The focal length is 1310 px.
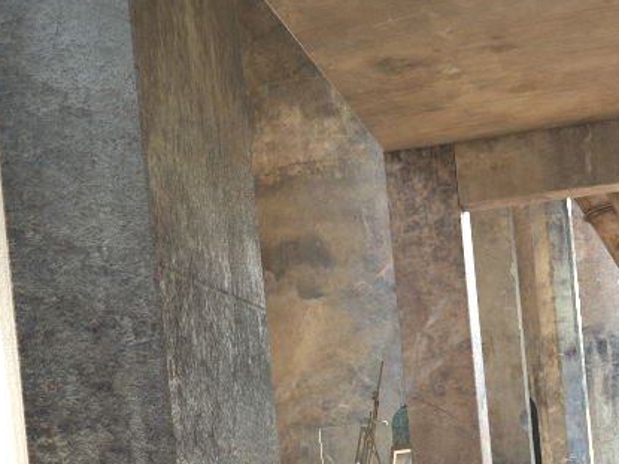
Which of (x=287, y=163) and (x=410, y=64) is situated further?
(x=287, y=163)

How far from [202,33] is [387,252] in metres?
21.5

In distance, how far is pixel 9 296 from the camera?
71.6 ft

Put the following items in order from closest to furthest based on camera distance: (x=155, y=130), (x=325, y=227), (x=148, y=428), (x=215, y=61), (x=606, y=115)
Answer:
(x=148, y=428), (x=155, y=130), (x=215, y=61), (x=606, y=115), (x=325, y=227)

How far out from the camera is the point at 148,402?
370cm

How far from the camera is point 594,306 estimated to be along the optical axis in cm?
2422

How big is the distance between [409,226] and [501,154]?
3.20ft

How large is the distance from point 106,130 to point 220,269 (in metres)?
0.68

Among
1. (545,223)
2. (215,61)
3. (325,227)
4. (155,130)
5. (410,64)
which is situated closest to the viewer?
(155,130)

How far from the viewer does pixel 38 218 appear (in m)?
3.87

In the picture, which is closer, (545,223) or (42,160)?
(42,160)

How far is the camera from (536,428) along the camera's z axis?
24746 millimetres

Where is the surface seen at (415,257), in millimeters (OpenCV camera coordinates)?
(910, 221, 11454)

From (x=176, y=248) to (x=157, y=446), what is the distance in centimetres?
62

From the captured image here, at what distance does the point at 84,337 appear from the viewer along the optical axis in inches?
149

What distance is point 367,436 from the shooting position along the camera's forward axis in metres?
53.8

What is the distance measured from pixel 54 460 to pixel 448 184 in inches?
317

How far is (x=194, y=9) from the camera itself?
4506mm

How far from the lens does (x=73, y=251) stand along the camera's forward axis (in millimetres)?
3825

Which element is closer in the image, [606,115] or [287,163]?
[606,115]

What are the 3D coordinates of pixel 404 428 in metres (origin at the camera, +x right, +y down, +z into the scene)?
(1.86, 3.79, 25.46)

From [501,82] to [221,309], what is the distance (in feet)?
20.1

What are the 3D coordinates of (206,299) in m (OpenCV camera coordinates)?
(-0.32, 0.21, 4.16)
